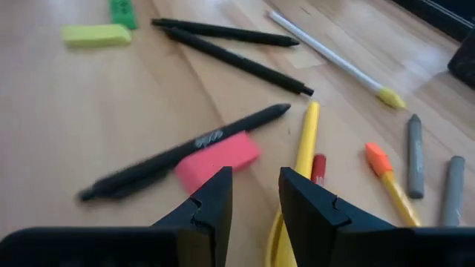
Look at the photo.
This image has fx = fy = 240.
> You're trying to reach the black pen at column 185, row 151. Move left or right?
left
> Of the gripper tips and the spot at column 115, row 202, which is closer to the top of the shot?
the gripper tips
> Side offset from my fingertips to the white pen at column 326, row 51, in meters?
right 0.081 meters
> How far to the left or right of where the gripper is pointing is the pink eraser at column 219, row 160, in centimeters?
left 2.0 centimeters
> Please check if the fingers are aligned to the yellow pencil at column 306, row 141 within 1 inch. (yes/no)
no
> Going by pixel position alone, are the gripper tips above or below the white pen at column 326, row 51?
below
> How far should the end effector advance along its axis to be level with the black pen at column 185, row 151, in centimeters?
3.1 centimeters
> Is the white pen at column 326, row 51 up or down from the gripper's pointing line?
up
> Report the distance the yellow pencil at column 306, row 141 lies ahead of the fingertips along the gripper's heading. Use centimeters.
5.5 centimeters
